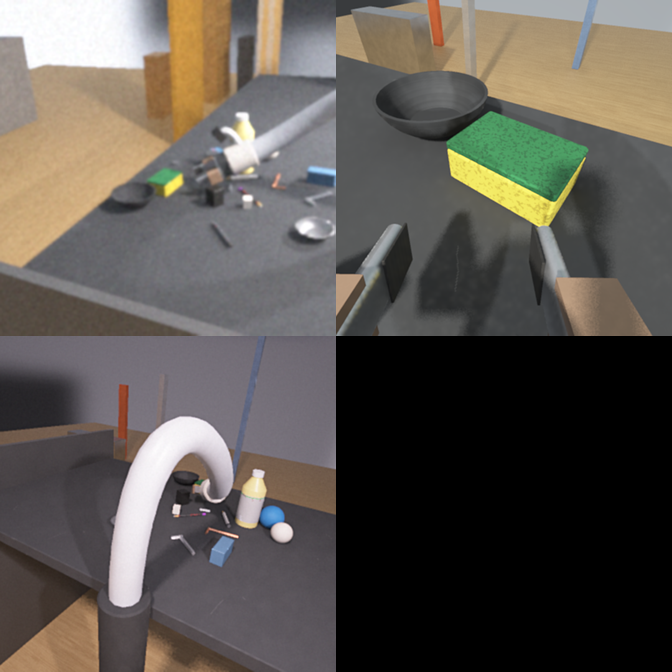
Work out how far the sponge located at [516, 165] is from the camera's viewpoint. 14.4 cm
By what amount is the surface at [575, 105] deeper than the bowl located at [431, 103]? 146.8 cm
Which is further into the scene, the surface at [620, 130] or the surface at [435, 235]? the surface at [620, 130]
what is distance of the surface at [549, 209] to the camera 13.7 cm
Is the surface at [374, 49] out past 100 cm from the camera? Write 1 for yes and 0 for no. 1
